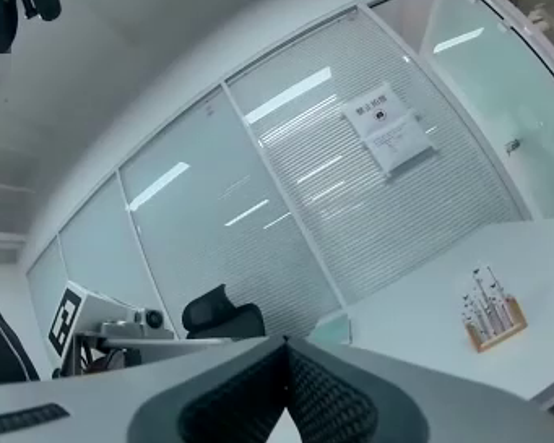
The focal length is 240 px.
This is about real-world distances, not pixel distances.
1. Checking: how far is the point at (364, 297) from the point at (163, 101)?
2.00 metres
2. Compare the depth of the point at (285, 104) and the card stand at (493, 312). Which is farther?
The point at (285, 104)
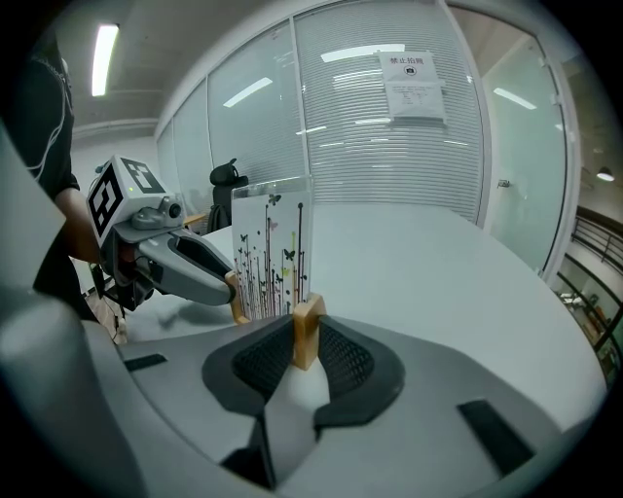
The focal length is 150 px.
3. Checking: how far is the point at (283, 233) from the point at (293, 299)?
0.05 metres
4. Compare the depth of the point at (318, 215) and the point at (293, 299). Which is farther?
The point at (318, 215)
